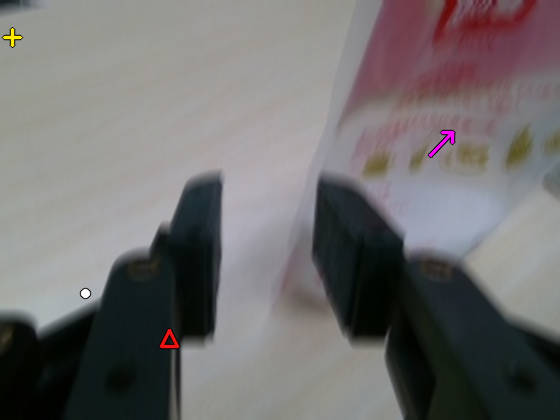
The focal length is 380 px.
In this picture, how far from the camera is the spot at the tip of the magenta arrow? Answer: It's roughly 13.2 centimeters from the lens.
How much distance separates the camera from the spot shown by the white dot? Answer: The depth is 21.1 centimeters.
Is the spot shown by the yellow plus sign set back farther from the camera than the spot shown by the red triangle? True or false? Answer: true
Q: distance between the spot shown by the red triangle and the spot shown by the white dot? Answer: Around 18.5 centimeters, point to point.
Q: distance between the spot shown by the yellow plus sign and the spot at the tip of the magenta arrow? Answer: It's about 40.6 centimeters.
